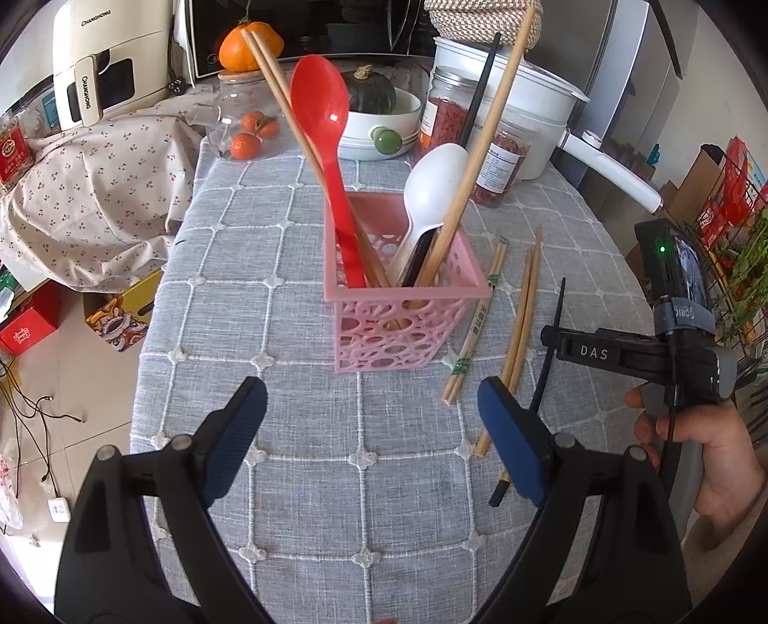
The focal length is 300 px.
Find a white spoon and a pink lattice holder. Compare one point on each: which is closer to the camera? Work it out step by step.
White spoon: at (433, 180), depth ≈ 14.4 cm
Pink lattice holder: at (369, 341), depth ≈ 16.7 cm
Compare the depths: 14.4 < 16.7
Answer: white spoon
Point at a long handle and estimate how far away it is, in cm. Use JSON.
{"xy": [446, 234], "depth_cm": 15.4}
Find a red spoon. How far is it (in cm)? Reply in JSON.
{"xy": [318, 90], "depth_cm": 10.8}
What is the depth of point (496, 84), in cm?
25.9
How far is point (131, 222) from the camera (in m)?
0.38
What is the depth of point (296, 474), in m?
0.16
